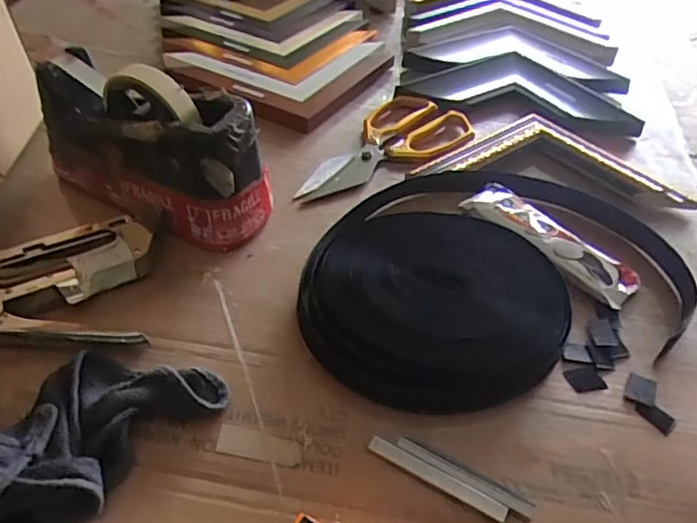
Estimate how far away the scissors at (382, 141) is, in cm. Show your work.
Opposite edges: (292, 198), (475, 132)
Actual span across the view ≈ 20.5 cm
Span in the image = √((475 − 292)² + (198 − 132)²) = 195 px
Focal length ≈ 560 px
Distance = focal length × actual span / span in the image = 560 × 20.5 / 195 = 58.9 cm
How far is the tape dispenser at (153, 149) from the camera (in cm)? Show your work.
Opposite edges: (42, 110), (271, 189)
Actual span across the view ≈ 20.7 cm
Span in the image = √((271 − 42)² + (189 − 110)²) = 242 px
Distance = focal length × actual span / span in the image = 560 × 20.7 / 242 = 47.9 cm
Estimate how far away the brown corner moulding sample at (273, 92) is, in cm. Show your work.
Opposite edges: (164, 67), (393, 56)
Actual span across the view ≈ 28.5 cm
Span in the image = √((393 − 164)² + (67 − 56)²) = 229 px
Distance = focal length × actual span / span in the image = 560 × 28.5 / 229 = 69.7 cm
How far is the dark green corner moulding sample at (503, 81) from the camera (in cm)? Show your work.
Opposite edges: (399, 84), (642, 129)
Actual span across the view ≈ 30.3 cm
Span in the image = √((642 − 399)² + (129 − 84)²) = 247 px
Distance = focal length × actual span / span in the image = 560 × 30.3 / 247 = 68.7 cm
